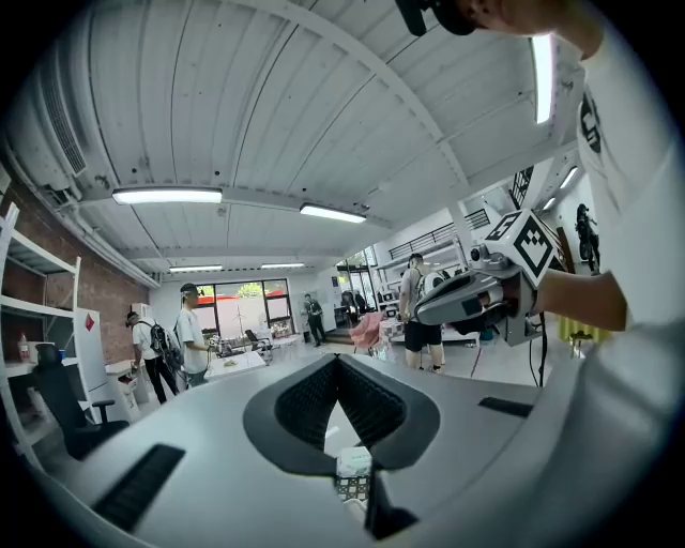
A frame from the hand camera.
Question: How far off is pixel (x=425, y=206) from whoever took this picture (centimeters)?
Answer: The camera is separated from pixel (x=425, y=206) by 311 centimetres.

Question: distance from pixel (x=392, y=194) to pixel (x=425, y=206) (centimeters)?
Answer: Pixel (x=392, y=194) and pixel (x=425, y=206) sit about 101 centimetres from each other.

Question: Which of the two, pixel (x=367, y=212) or pixel (x=302, y=264), is further from the camera?
Answer: Out of pixel (x=367, y=212) and pixel (x=302, y=264), the one further from the camera is pixel (x=302, y=264).

Question: Ranking pixel (x=361, y=242) and pixel (x=414, y=195) by distance from the camera, which comes out farther?
Answer: Of pixel (x=361, y=242) and pixel (x=414, y=195), the one farther from the camera is pixel (x=361, y=242).

Question: What depth does the camera see pixel (x=206, y=334) at (centimeters)?
Answer: Pixel (x=206, y=334) appears at a camera distance of 386 centimetres.

Question: Please give distance of pixel (x=367, y=212) from pixel (x=414, y=195). In centimeters, please.
Answer: The distance of pixel (x=367, y=212) from pixel (x=414, y=195) is about 100 centimetres.

Question: Give an estimate of the distance between pixel (x=361, y=242) and pixel (x=206, y=334). In centimeters, please.
Answer: The segment joining pixel (x=361, y=242) and pixel (x=206, y=334) has a length of 542 centimetres.

